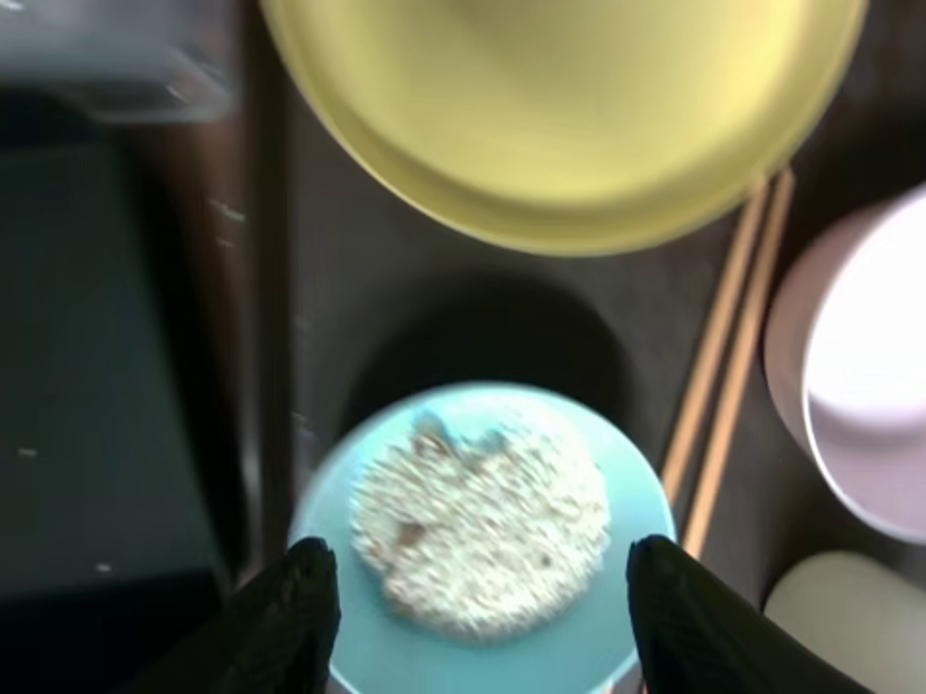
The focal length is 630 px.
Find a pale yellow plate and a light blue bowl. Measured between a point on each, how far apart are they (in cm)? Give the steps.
Pale yellow plate: pixel (573, 124), depth ≈ 21.2 cm
Light blue bowl: pixel (392, 658), depth ≈ 21.7 cm
Offset in the image plane ≈ 19.4 cm
Depth offset = 21.7 - 21.2 = 0.5 cm
Straight-line distance = sqrt(offset in the image plane^2 + depth offset^2) = sqrt(19.4^2 + 0.5^2) = 19.4 cm
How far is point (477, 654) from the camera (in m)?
0.231
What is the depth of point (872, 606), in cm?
21.5
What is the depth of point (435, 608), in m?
0.231
